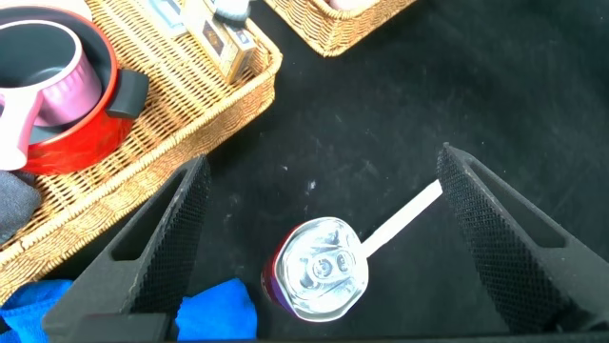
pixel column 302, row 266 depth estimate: 16.5cm.
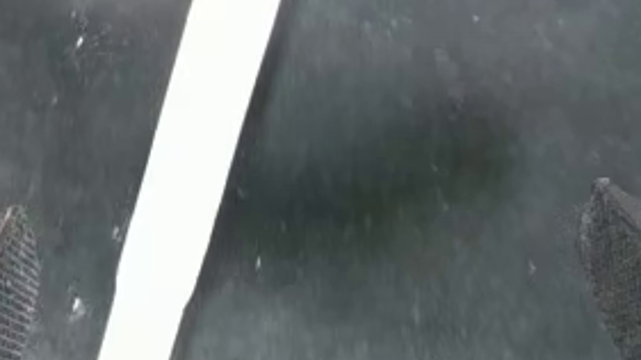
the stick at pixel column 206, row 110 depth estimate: 14.8cm.
